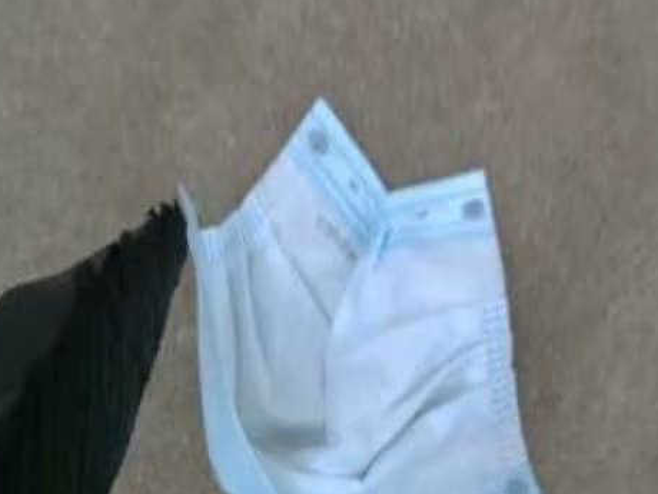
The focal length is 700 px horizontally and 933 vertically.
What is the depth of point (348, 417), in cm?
21.9
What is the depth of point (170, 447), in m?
0.234
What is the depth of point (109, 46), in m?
0.252
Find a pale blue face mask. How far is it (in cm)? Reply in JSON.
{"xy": [365, 436], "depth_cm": 21.8}
